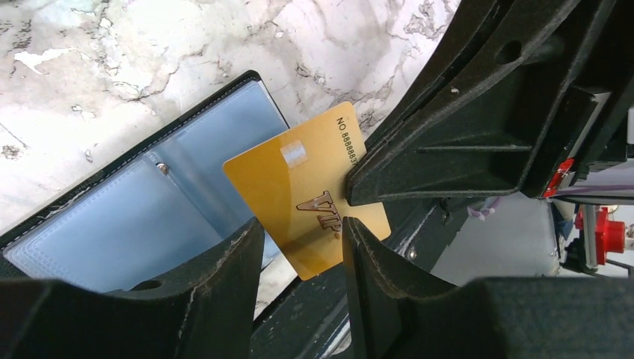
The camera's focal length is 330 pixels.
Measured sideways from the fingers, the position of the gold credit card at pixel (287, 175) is 0.6 cm left.
